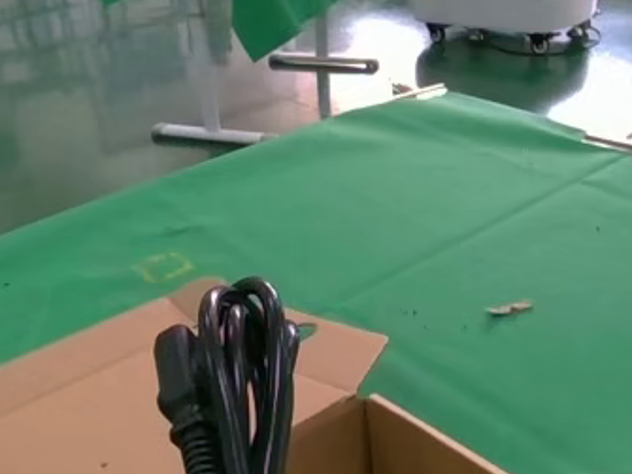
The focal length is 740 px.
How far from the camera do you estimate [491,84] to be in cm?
304.6

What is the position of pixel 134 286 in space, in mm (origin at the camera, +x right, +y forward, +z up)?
(-138, 553, -38)

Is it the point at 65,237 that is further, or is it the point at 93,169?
the point at 93,169

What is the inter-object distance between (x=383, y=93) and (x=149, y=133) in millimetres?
939

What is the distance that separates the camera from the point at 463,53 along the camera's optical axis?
3424 mm

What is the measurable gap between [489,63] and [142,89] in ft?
4.96

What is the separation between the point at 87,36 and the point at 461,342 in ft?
13.75

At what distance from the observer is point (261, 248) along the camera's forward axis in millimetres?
594

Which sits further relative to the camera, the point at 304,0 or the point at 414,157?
the point at 304,0

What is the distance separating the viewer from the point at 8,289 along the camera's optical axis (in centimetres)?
55.5

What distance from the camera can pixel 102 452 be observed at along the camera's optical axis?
0.36 metres

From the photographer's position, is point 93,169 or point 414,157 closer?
point 414,157

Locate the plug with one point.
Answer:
(185,403)

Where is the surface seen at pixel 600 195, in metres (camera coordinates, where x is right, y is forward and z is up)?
(0.229, 0.638, 0.033)

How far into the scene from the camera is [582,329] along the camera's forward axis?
19.10 inches

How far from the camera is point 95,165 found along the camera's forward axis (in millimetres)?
2614

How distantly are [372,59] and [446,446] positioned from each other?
3.20m

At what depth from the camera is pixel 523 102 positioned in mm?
2838
